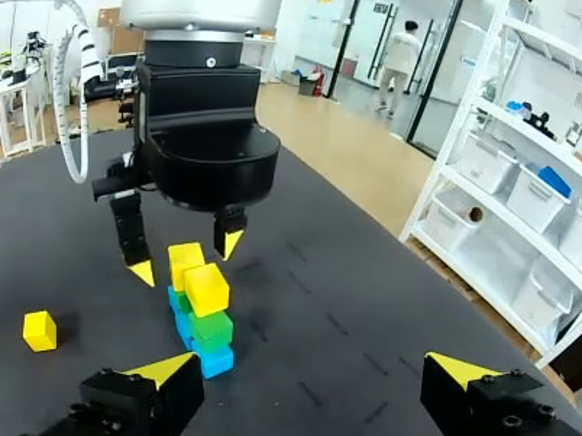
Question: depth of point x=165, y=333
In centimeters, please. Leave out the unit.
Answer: 28.6

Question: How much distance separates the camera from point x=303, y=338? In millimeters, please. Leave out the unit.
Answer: 316

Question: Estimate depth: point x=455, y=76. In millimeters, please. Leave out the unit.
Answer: 2565

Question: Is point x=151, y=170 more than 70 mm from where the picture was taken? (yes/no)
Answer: Yes.

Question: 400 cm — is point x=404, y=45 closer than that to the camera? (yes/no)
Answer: Yes.

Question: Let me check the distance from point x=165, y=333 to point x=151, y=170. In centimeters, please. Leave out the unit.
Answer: 20.8

